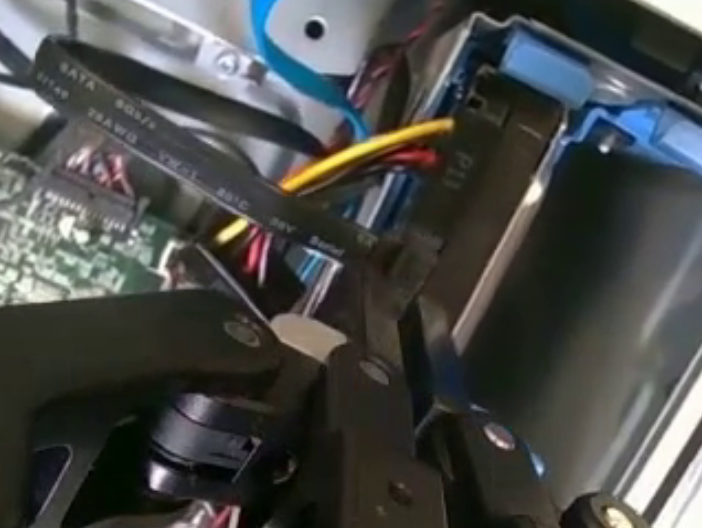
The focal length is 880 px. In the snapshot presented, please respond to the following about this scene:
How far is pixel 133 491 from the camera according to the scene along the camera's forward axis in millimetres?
103

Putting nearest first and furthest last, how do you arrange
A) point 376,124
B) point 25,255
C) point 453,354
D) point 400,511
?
point 400,511, point 453,354, point 376,124, point 25,255

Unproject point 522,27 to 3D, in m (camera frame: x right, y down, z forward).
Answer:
(0.031, -0.043, 0.166)

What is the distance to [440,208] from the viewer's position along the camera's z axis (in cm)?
17.1

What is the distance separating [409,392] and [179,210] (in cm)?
20.7

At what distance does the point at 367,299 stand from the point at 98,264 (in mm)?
184

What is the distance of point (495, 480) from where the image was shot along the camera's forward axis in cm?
10.9

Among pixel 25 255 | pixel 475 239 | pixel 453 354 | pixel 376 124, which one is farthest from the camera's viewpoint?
pixel 25 255

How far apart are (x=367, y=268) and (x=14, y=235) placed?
0.187 meters

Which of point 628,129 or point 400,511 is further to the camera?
point 628,129

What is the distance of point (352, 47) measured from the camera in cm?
21.8

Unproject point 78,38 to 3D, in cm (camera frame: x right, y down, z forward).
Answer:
(-9.2, -7.6, 30.4)

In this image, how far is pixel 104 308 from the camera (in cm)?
10.2

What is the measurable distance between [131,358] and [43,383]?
0.012 m

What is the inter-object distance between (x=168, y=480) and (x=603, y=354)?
0.467 feet

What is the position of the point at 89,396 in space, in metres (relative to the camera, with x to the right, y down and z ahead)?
(-0.027, 0.014, 0.088)

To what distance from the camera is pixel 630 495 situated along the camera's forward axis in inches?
6.58

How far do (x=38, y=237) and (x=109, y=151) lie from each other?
42 millimetres

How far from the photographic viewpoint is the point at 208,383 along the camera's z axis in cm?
10.1

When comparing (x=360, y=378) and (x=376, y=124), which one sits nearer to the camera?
(x=360, y=378)

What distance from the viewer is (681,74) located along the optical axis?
0.162 meters

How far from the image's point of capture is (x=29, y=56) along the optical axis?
303 millimetres
